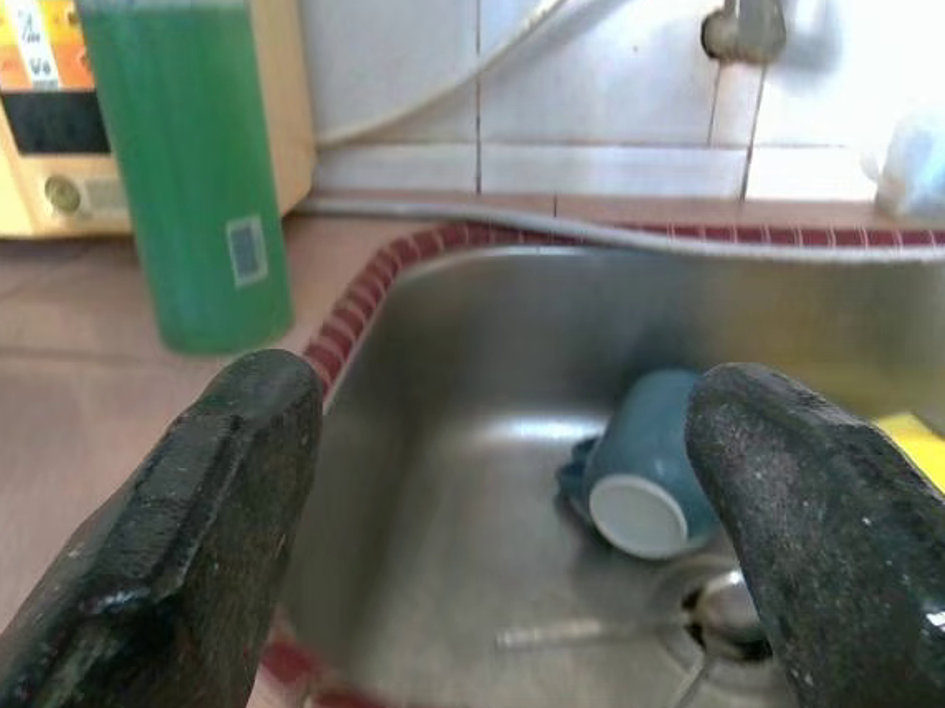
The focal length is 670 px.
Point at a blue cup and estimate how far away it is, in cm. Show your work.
Pixel: (629, 480)
Opposite edges: (623, 399), (646, 557)
Size in the image = √((646 − 623)² + (557 − 399)²) = 160 px
Real size ≈ 9.2 cm
Depth = focal length × real size / size in the image = 670 × 9.2 / 160 = 38.5 cm
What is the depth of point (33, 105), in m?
0.32
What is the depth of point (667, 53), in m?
0.44
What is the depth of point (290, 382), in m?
0.09
